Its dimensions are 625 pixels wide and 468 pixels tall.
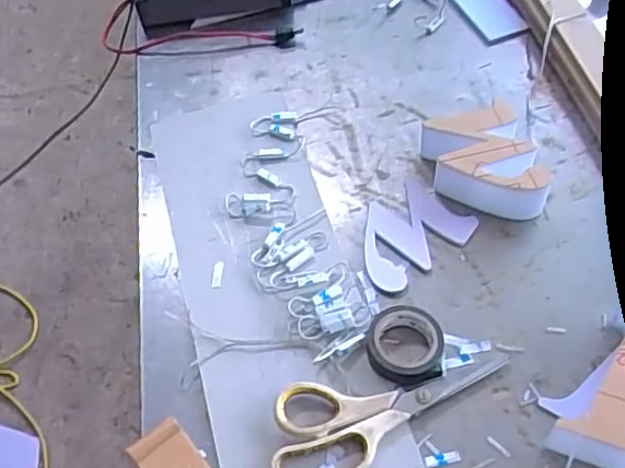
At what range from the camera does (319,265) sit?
0.565m

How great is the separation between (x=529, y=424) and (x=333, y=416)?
0.466 feet

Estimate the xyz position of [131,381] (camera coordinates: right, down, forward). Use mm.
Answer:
(-369, 300, 1357)

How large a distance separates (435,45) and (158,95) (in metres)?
0.308

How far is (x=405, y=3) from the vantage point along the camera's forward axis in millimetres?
778

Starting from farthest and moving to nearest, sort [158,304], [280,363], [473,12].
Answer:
[473,12], [158,304], [280,363]

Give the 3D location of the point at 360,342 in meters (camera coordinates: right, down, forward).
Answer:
(0.037, 0.084, 0.515)

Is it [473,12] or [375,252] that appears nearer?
[375,252]

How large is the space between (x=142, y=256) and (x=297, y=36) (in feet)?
1.052

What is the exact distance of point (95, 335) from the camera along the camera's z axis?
4.647 feet

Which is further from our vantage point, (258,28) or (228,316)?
(258,28)

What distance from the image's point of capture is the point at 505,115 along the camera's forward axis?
0.611 m

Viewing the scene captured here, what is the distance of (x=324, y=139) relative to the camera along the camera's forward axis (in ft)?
2.151

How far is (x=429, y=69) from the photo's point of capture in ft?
2.337

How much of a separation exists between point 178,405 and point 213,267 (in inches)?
4.75

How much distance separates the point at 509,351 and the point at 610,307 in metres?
0.090

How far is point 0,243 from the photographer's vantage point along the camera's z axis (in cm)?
156.7

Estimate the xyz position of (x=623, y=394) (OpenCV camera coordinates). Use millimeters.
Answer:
(206, 106, 441)

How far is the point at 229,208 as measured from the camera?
60.8cm

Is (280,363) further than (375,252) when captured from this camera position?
No

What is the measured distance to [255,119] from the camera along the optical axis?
670 mm

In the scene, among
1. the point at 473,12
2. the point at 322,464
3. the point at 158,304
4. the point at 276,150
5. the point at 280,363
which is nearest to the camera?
the point at 322,464

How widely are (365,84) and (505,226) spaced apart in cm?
22.6
